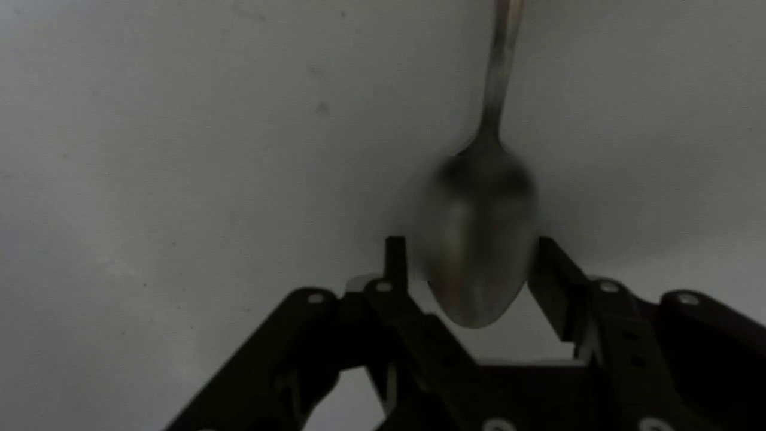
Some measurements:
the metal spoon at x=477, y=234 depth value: 146 mm
